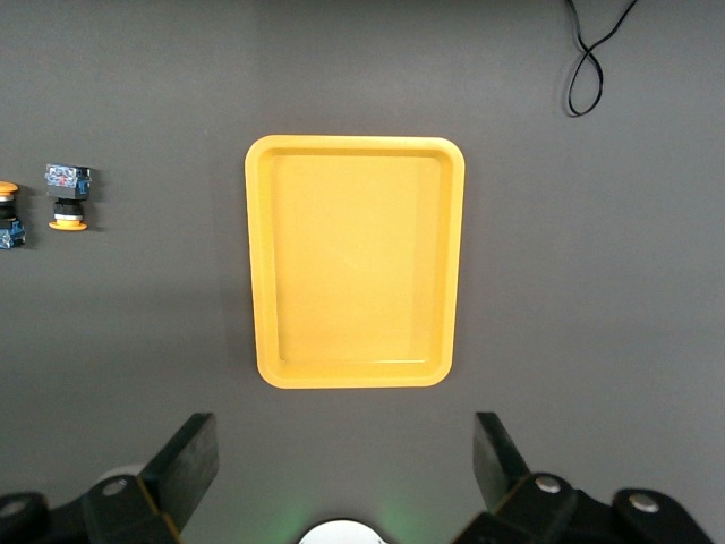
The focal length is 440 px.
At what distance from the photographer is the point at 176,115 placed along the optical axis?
20.97 inches

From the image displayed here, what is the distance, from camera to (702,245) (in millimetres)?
608

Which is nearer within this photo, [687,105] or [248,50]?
[248,50]

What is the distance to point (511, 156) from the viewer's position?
1.851 ft

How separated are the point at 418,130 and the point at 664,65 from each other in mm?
318

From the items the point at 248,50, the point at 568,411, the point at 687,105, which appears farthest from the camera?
the point at 568,411

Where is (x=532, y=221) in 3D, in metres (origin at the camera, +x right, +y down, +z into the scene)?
(0.225, -0.070, 0.588)

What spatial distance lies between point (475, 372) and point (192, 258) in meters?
0.429

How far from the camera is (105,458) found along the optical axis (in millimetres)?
651

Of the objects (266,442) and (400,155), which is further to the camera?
(266,442)

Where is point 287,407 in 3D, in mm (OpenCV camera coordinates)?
(-115, 197, 643)

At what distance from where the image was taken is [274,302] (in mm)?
591

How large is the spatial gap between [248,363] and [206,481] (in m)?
0.498

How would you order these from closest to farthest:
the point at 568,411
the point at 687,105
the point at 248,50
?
the point at 248,50 < the point at 687,105 < the point at 568,411

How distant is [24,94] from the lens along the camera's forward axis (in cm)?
51.9

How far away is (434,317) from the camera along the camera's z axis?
0.614 m

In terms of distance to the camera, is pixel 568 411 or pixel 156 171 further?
pixel 568 411

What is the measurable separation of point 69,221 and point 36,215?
0.209 feet

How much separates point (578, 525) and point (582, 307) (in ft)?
1.936

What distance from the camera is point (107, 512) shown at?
96mm

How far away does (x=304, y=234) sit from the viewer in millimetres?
574

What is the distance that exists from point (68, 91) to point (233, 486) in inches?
23.24

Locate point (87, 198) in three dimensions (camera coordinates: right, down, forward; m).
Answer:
(-0.352, -0.095, 0.550)
